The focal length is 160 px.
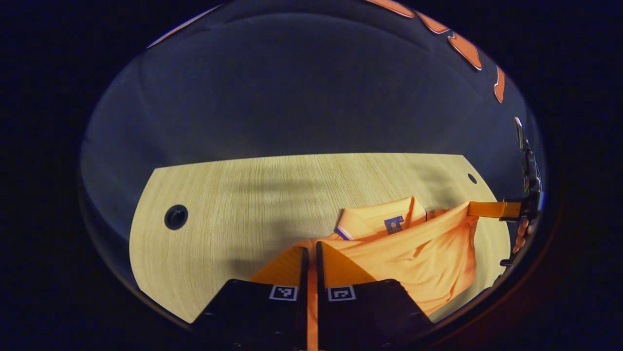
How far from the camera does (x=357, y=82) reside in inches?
7.30

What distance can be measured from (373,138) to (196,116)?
34.2cm

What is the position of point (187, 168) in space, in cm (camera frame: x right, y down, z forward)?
(-28.9, -2.8, 28.0)

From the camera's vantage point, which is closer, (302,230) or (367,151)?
(302,230)

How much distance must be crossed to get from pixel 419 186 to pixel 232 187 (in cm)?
39.7

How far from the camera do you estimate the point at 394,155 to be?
0.353m

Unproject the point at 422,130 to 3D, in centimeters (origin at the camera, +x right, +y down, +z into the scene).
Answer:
(26.8, -13.3, 28.7)

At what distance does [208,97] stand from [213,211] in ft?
0.695

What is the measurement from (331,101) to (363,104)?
0.187 feet

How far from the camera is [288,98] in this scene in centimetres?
20.3

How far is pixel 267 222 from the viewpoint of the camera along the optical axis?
0.224 m

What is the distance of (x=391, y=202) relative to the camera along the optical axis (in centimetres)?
25.8

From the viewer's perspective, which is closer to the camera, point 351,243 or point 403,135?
point 351,243

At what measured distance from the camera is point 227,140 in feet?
0.823

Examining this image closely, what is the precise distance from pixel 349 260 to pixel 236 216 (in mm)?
192

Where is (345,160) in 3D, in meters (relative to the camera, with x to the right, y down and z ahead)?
(0.075, -0.046, 0.327)

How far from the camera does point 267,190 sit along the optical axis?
26.4 cm

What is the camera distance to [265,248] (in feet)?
0.643

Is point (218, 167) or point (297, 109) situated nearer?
point (297, 109)

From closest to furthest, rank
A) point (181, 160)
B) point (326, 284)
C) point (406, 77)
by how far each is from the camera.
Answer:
point (326, 284) < point (406, 77) < point (181, 160)

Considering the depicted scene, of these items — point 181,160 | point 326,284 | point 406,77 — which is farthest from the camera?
point 181,160

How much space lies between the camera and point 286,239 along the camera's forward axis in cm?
20.9

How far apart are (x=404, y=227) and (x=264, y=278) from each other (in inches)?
9.70
